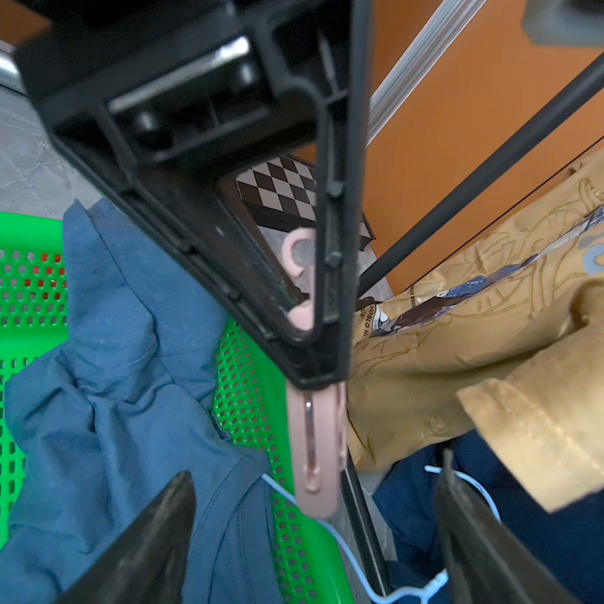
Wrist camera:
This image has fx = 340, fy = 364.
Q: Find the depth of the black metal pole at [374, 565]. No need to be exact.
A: About 0.32m.
